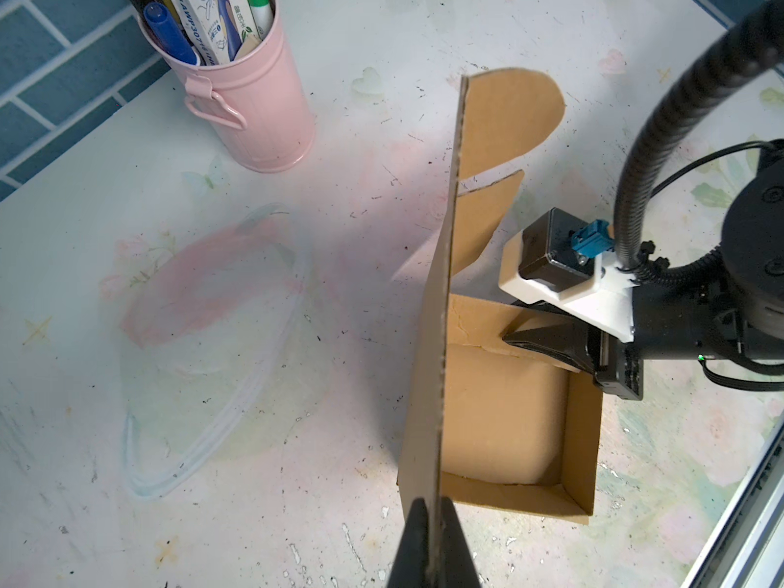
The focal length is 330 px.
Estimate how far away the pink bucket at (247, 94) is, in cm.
25.9
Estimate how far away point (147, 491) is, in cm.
29.0
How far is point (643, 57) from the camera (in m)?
0.41
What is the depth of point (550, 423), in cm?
32.6
